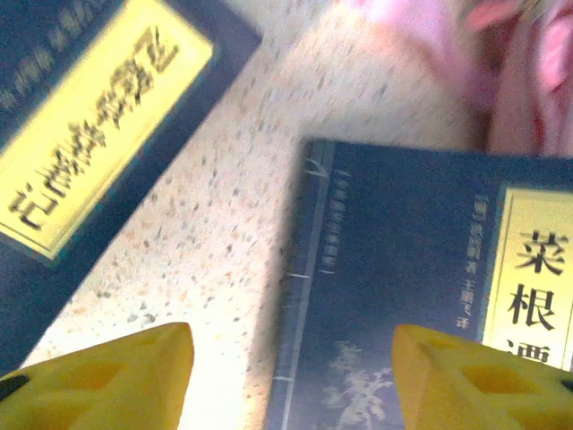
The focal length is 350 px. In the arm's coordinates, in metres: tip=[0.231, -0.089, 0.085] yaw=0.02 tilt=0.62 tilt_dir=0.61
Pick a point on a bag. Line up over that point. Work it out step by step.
Bag: at (524, 91)
Spot straight below the gripper: (206, 268)
Error right in the image ≈ 0.168 m
Error up in the image ≈ 0.087 m
Image right, in the arm's axes = (cos(yaw), sin(yaw)) = (cos(0.02), sin(0.02)) = (1.000, 0.020)
Image up, in the arm's axes = (-sin(yaw), cos(yaw)) = (-0.020, 1.000)
Move = error right × image right + error up × image up = 0.168 × (1.000, 0.020) + 0.087 × (-0.020, 1.000) = (0.166, 0.090) m
Goal = tip + move = (0.231, -0.089) + (0.166, 0.090) = (0.397, 0.001) m
Distance to move = √(0.166² + 0.090²) = 0.189 m
Already lined up (within 0.02 m)? 0.189 ≥ 0.02, so no
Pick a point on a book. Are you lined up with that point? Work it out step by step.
Book: at (442, 241)
Spot straight below the gripper: (206, 268)
Error right in the image ≈ 0.086 m
Error up in the image ≈ 0.014 m
Image right, in the arm's axes = (cos(yaw), sin(yaw)) = (cos(0.02), sin(0.02)) = (1.000, 0.020)
Image up, in the arm's axes = (-sin(yaw), cos(yaw)) = (-0.020, 1.000)
Move = error right × image right + error up × image up = 0.086 × (1.000, 0.020) + 0.014 × (-0.020, 1.000) = (0.086, 0.016) m
Goal = tip + move = (0.231, -0.089) + (0.086, 0.016) = (0.317, -0.073) m
Distance to move = √(0.086² + 0.016²) = 0.087 m
Lined up (within 0.02 m)? 0.087 ≥ 0.02, so no
